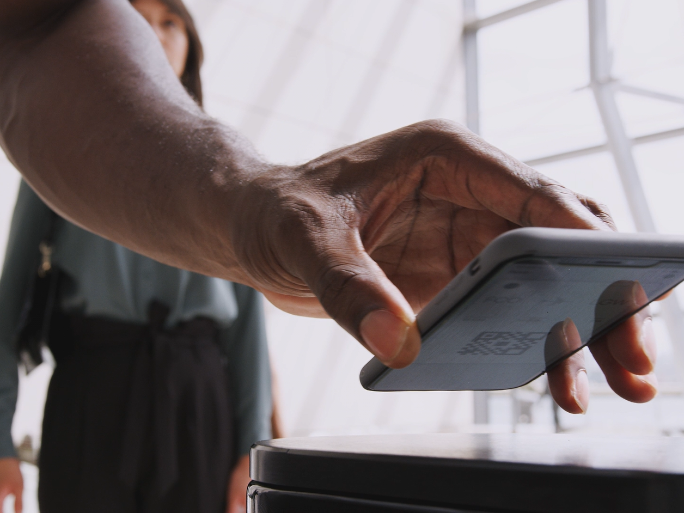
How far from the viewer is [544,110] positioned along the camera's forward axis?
5.80 metres

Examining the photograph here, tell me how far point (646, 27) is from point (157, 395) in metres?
5.27

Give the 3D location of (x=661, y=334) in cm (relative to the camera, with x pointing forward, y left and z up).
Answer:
(550, -250, -61)

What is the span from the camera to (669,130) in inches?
204

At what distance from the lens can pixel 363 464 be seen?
1.15 ft

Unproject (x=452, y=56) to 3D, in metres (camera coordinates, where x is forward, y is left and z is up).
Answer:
(6.58, -1.04, 1.90)

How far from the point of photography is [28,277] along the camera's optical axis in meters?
1.54

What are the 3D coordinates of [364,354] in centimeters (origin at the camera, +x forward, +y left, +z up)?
(547, -18, -77)

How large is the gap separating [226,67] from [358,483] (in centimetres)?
472

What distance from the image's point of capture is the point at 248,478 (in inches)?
59.7

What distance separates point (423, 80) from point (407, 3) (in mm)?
681

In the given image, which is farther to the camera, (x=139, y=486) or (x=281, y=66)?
(x=281, y=66)

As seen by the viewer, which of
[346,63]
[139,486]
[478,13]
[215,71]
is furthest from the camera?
[478,13]

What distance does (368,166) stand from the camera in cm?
43

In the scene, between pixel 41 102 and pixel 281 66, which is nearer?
pixel 41 102

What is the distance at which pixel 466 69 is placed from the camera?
6779 mm

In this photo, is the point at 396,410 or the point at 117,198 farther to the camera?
the point at 396,410

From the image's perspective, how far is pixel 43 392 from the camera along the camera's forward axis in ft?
11.7

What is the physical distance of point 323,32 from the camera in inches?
214

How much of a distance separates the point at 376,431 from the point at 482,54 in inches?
150

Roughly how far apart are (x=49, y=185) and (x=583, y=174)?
5.48 m

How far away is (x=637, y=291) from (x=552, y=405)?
476 centimetres

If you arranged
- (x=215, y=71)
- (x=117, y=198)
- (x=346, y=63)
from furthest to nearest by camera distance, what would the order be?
(x=346, y=63) > (x=215, y=71) > (x=117, y=198)
